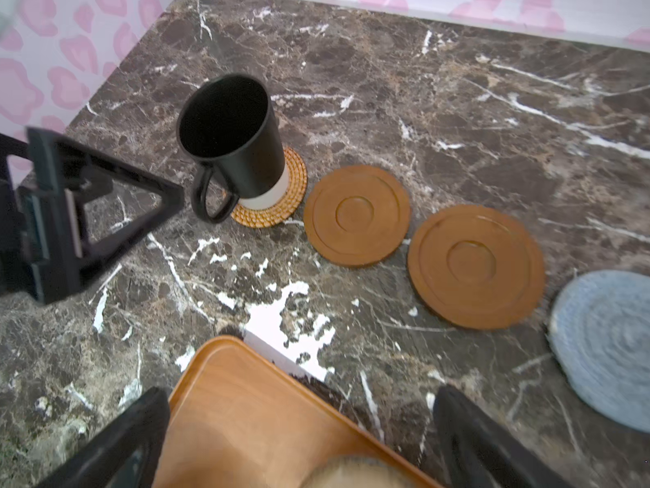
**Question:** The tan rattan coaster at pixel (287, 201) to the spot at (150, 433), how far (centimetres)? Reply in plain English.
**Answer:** The real-world distance between the tan rattan coaster at pixel (287, 201) and the spot at (150, 433) is approximately 25.5 cm.

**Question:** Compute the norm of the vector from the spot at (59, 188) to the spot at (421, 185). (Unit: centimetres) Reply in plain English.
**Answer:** The Euclidean distance from the spot at (59, 188) to the spot at (421, 185) measures 29.4 cm.

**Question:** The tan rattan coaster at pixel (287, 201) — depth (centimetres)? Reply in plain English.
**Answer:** Measured from the camera, the tan rattan coaster at pixel (287, 201) is 31.4 cm away.

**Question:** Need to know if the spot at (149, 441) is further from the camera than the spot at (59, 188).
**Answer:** No.

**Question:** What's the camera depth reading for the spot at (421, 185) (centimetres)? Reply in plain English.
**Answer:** The distance from the camera to the spot at (421, 185) is 30.6 cm.

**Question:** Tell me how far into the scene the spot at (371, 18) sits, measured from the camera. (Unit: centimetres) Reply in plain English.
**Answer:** From the viewpoint of this photo, the spot at (371, 18) is 40.4 cm away.

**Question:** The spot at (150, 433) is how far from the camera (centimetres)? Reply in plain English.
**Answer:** Measured from the camera, the spot at (150, 433) is 8.0 cm away.

